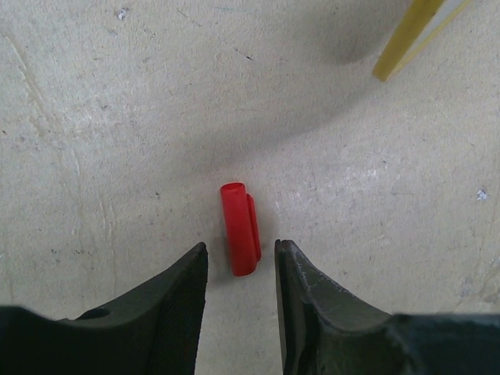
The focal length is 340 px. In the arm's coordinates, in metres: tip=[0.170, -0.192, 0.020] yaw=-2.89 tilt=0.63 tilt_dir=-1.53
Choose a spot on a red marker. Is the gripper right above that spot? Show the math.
Red marker: at (237, 199)
Where the gripper would land: (246, 244)
Error right in the picture ≈ -0.004 m
Error up in the picture ≈ 0.021 m
Picture right, in the arm's axes = (cos(yaw), sin(yaw)) = (cos(-2.89), sin(-2.89)) = (-0.969, -0.249)
Picture up, in the arm's axes = (-sin(yaw), cos(yaw)) = (0.249, -0.969)
Move = error right × picture right + error up × picture up = -0.004 × (-0.969, -0.249) + 0.021 × (0.249, -0.969) = (0.009, -0.019) m
Goal = tip + move = (0.170, -0.192) + (0.009, -0.019) = (0.179, -0.211) m
Length of the move = √(0.009² + (-0.019)²) = 0.021 m
Lined up (within 0.02 m)? 0.021 ≥ 0.02, so no
